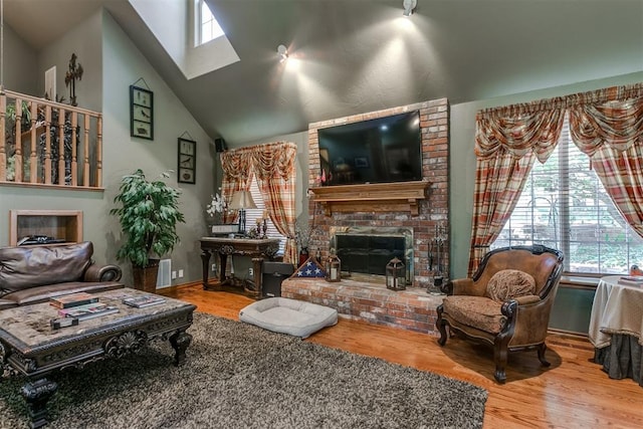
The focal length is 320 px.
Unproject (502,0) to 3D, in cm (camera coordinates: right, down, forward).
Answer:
(153, -181, 273)

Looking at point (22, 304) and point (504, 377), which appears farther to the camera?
point (22, 304)

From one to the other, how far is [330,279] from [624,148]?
10.3ft

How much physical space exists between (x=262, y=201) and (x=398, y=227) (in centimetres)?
228

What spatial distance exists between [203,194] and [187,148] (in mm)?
816

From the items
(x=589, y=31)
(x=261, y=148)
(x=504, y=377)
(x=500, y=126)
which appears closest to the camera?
(x=504, y=377)

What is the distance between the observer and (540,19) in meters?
2.75

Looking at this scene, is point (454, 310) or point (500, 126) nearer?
point (454, 310)

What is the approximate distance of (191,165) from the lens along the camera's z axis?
539 centimetres

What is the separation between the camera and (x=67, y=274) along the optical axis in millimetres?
3387

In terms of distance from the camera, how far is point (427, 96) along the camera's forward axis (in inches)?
145

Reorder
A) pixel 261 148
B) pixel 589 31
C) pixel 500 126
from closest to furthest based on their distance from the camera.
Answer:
pixel 589 31 → pixel 500 126 → pixel 261 148

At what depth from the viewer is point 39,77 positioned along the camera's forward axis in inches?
216

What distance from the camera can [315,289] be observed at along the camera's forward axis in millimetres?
3871

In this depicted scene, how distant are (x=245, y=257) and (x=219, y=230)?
690 mm

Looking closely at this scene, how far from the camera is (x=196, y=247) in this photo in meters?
5.45

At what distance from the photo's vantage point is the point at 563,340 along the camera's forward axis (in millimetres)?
3006

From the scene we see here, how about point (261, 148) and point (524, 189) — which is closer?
point (524, 189)

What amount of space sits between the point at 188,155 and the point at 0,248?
2721 millimetres

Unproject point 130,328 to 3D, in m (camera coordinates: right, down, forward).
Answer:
(-1.27, 0.75, 2.14)

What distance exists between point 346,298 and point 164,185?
9.48ft

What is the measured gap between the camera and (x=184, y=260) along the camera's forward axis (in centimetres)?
522

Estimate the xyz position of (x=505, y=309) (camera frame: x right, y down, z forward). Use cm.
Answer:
(133, 69, 234)
